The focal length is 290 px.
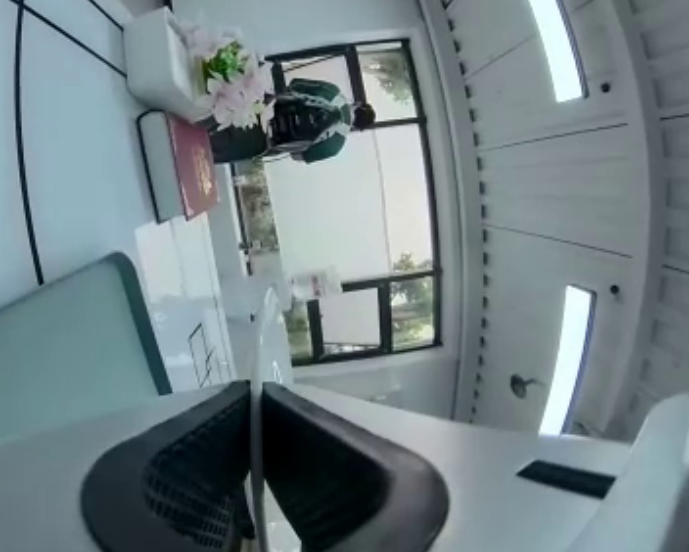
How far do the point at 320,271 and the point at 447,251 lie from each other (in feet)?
4.96

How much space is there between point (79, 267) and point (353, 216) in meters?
3.12

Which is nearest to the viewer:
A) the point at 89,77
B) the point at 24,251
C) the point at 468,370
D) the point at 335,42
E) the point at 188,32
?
the point at 24,251

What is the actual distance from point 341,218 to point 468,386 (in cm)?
253.0

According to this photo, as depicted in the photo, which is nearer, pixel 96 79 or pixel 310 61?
pixel 96 79

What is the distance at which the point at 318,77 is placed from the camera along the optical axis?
2.75 metres

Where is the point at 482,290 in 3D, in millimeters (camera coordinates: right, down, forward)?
(1510, 177, 3301)

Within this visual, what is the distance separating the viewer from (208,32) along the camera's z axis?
32.8cm

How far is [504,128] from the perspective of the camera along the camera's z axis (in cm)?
241.4

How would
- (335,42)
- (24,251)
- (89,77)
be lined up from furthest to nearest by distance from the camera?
(335,42)
(89,77)
(24,251)

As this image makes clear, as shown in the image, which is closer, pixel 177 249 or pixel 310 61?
pixel 177 249

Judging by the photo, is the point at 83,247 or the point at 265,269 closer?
the point at 83,247

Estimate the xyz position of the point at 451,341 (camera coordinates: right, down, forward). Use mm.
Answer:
(1271, 776, 3604)

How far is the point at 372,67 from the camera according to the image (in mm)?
2841

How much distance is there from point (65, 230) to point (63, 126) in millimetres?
98

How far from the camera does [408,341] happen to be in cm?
373.1

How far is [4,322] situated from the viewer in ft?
0.35

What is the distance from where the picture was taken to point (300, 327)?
3462 mm

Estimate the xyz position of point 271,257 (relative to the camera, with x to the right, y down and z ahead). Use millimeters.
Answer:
(-791, -198, 3159)

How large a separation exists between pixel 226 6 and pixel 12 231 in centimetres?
347.1

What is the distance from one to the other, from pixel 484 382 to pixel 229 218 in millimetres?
3376

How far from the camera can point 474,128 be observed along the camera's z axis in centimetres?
281.8

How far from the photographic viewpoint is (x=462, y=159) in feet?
9.53
